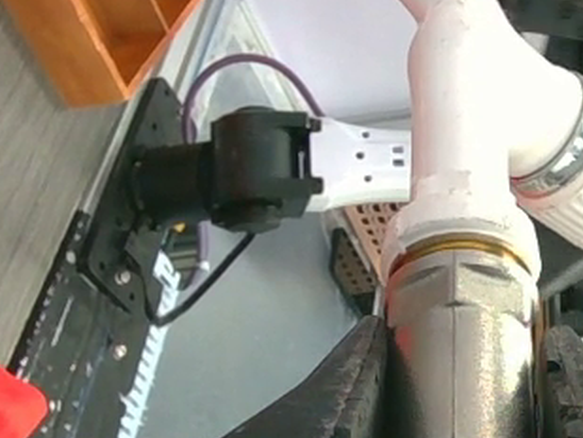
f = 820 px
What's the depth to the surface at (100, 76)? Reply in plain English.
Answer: Estimated at 0.597 m.
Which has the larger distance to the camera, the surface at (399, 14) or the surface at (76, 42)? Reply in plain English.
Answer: That would be the surface at (399, 14).
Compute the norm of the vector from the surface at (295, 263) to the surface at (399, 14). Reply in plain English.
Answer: It's about 0.303 m.
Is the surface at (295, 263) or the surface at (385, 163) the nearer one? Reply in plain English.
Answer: The surface at (385, 163) is closer to the camera.
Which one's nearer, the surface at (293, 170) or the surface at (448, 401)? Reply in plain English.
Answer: I'd say the surface at (448, 401).
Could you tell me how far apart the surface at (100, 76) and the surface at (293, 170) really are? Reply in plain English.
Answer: The distance is about 0.144 m.
